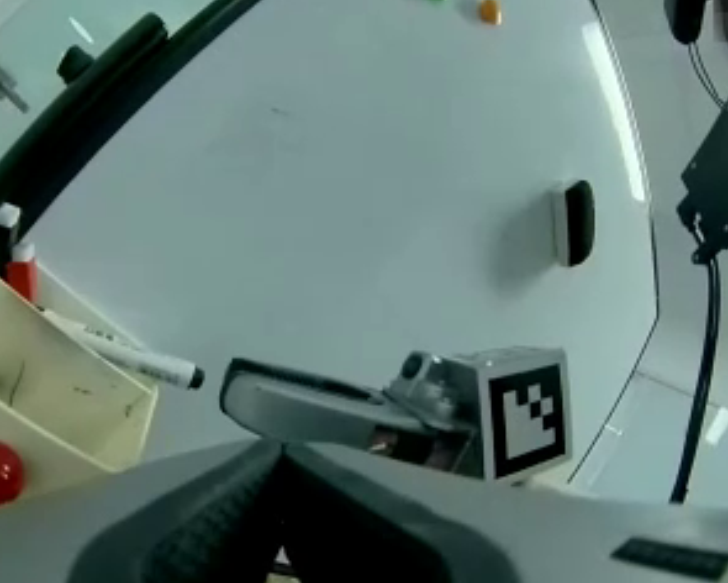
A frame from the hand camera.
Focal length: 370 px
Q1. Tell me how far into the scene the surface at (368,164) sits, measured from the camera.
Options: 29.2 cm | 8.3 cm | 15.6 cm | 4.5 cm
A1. 29.2 cm

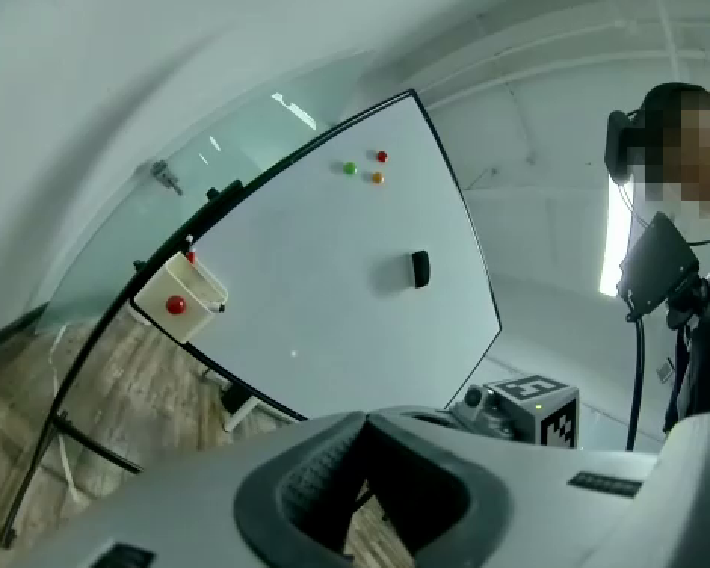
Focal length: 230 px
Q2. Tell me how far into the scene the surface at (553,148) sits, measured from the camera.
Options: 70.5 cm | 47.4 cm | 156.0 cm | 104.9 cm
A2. 156.0 cm

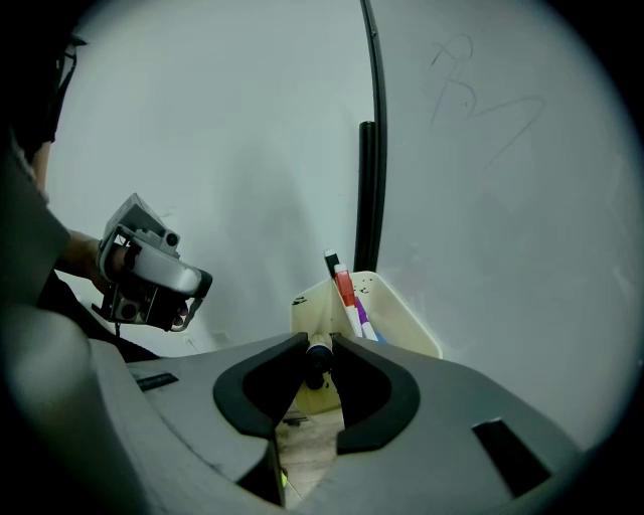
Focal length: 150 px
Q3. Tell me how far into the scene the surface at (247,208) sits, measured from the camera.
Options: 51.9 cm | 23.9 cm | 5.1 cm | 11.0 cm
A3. 51.9 cm

